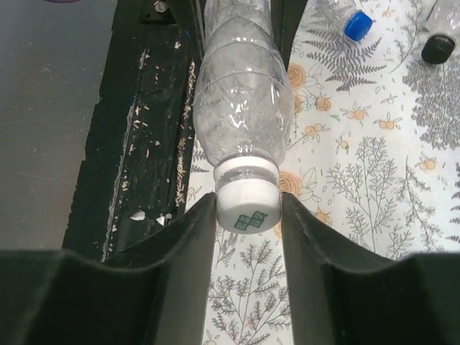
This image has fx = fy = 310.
> A rangefinder aimed at the blue cap at (358, 25) accidentally measured the white cap at (248, 203) instead. Is the resulting reading for the blue cap at (358, 25) too high or too low?
too low
> If a sensor reports each object's distance from the lens in meters, which reading would be higher, the white cap at (248, 203) or the blue cap at (358, 25)?
the blue cap
> Which way, right or left, should the view swing so the shot moves off the white cap at (248, 203) and onto the blue cap at (358, 25)?
right
> Suppose the blue cap at (358, 25) and the white cap at (248, 203) swapped positions. From the camera's view, which side of the white cap at (248, 203) would the blue cap at (358, 25) sit on, left or right?
left
